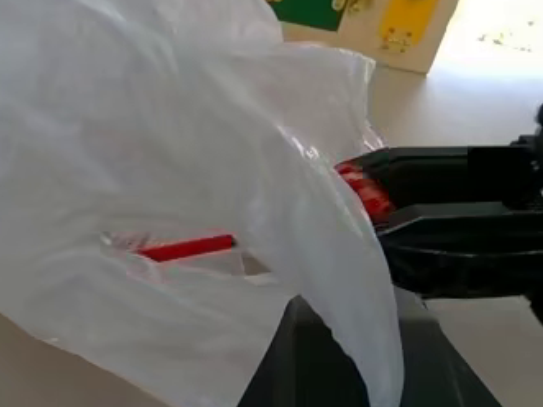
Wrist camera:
Of the point at (366,250) and the point at (527,148), the one sitting further away is the point at (527,148).
Checking the point at (391,15) against the point at (281,358), the one with less depth is the point at (281,358).
The photo places the point at (348,340) at a depth of 72 mm.
As for the point at (337,317) and the point at (425,225), the farther away is the point at (425,225).
Taking depth into account, the point at (366,250) and the point at (391,15) are 529 mm apart.
As the crow flies, the point at (348,340) to the point at (425,225) is 101 mm.
